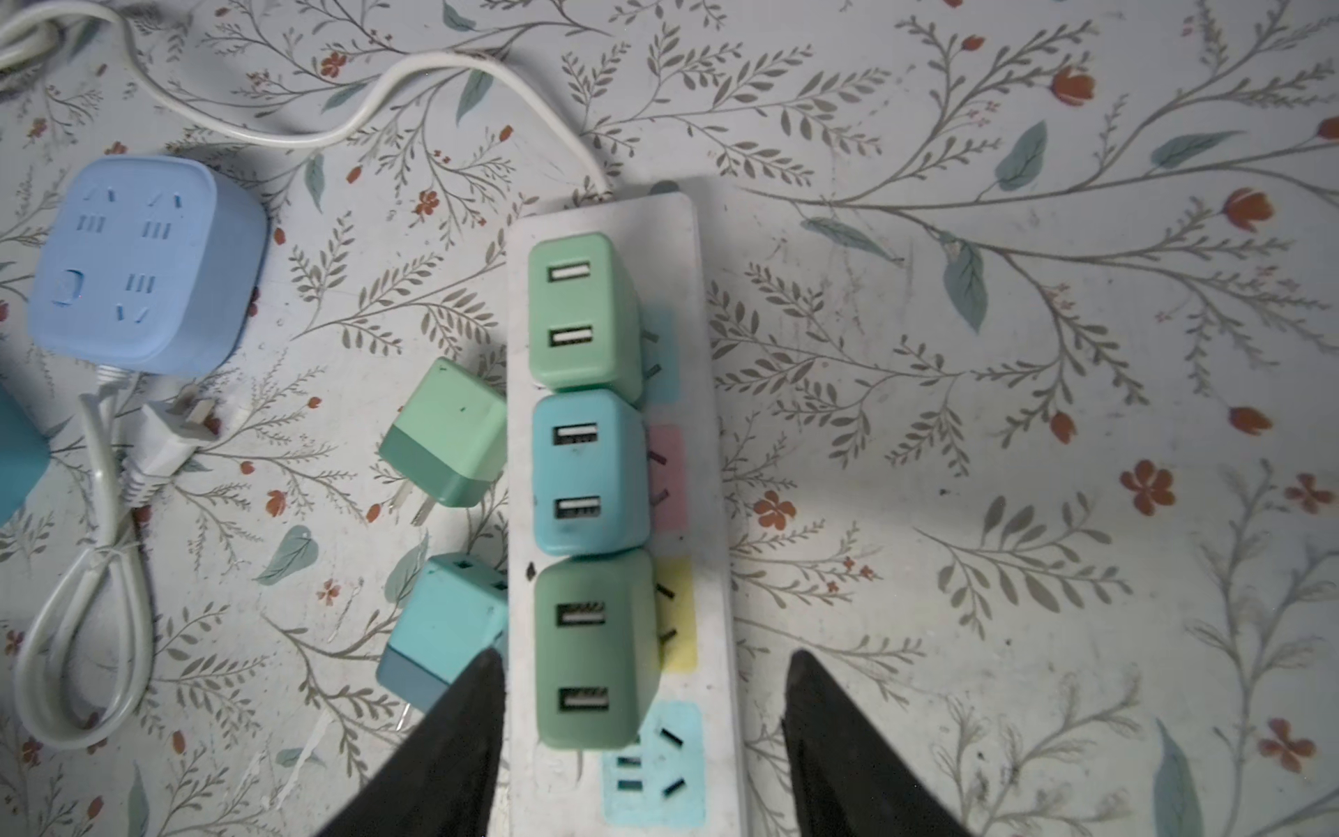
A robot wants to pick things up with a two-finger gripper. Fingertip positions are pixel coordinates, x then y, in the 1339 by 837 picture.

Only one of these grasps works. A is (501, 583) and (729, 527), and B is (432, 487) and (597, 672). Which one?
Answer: A

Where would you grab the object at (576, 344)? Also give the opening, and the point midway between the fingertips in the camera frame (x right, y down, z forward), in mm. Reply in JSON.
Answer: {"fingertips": [[525, 559], [689, 392]], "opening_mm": 72, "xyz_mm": [-12, 20, 150]}

